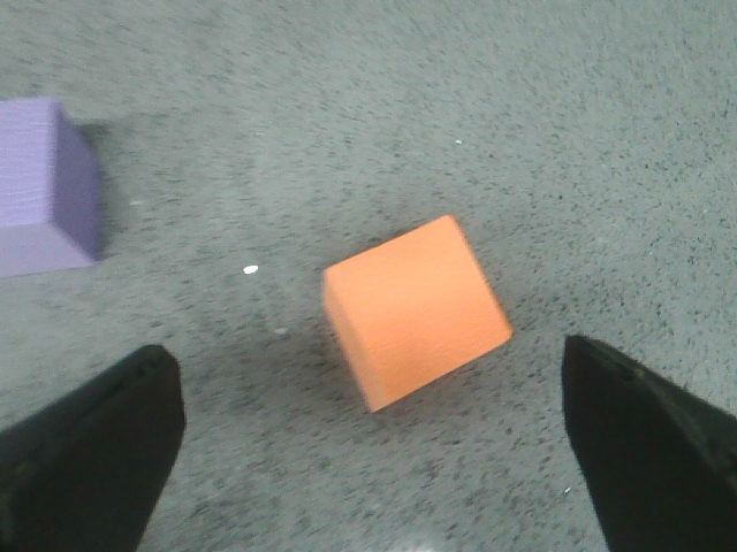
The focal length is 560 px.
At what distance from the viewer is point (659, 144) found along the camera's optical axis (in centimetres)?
33.9

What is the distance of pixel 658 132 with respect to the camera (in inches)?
13.45

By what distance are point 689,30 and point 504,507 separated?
319 mm

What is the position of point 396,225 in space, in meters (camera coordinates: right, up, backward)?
(0.015, 0.013, -0.306)

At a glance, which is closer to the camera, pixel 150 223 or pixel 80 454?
pixel 80 454

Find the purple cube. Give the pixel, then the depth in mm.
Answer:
(40, 185), 231 mm

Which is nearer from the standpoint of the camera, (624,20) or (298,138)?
(298,138)

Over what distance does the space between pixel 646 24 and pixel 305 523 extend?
0.36m

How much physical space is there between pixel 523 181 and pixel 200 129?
183 mm

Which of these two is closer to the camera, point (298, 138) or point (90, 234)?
point (90, 234)

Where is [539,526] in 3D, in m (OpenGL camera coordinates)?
(0.079, -0.128, -0.265)

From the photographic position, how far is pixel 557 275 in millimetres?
306

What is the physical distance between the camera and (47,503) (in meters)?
0.07

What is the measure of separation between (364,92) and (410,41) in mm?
48

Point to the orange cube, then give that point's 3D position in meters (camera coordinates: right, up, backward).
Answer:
(415, 308), at (0.019, -0.024, -0.229)

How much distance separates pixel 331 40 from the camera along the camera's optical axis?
0.34m

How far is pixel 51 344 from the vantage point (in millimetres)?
268

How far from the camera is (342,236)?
302 millimetres

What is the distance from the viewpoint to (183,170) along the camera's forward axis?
0.30 m
